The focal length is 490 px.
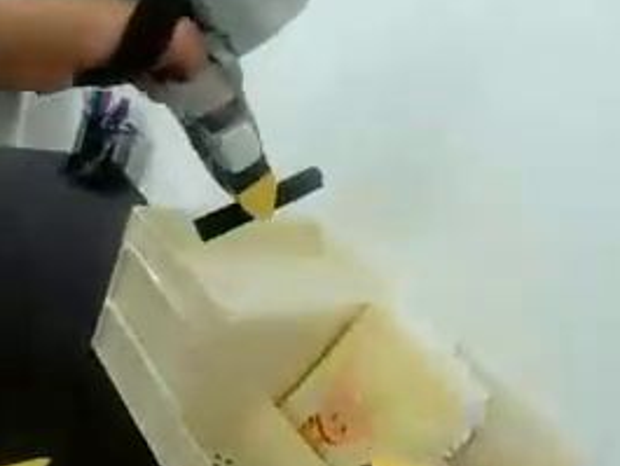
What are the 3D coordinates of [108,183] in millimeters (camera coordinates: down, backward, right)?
(-79, -727, -313)

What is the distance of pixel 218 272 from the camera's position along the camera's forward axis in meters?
0.34

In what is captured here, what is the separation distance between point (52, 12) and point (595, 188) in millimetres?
372

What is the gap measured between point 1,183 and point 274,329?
0.48m

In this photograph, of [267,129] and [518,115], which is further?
[267,129]

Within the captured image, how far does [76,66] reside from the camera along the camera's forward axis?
0.648 feet

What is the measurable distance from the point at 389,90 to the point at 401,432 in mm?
304

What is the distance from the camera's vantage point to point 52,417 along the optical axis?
318mm

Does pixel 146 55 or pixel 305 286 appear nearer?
pixel 146 55

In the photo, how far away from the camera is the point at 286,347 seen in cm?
35.6

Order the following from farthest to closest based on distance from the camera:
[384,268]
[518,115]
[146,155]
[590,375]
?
[146,155]
[384,268]
[518,115]
[590,375]

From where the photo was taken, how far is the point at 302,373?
15.67 inches

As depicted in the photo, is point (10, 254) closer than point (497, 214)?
No

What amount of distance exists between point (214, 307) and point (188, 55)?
0.15 metres

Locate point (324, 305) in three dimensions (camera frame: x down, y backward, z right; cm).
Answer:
(5.4, -36.8, 1.1)

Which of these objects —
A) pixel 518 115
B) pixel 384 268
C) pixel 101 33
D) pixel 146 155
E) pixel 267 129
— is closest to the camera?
pixel 101 33

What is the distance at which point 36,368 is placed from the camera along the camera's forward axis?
35.1 cm

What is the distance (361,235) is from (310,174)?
144mm

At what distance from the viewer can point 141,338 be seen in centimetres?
35.3

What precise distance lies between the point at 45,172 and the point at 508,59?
637 millimetres

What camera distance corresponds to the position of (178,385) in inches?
12.74

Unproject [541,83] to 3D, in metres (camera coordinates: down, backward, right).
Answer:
(-0.120, -0.363, 0.194)

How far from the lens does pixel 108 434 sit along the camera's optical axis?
0.34 m
